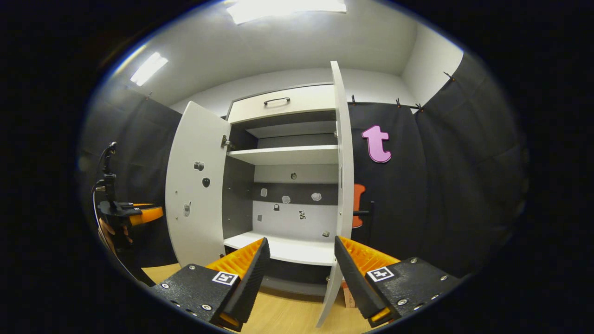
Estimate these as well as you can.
the surface at column 215, row 194 distance from viewpoint:
52.8 centimetres
farthest of the surface at column 282, row 208 and the surface at column 197, row 175:
the surface at column 282, row 208
depth reading for the surface at column 203, row 254:
39.0 centimetres
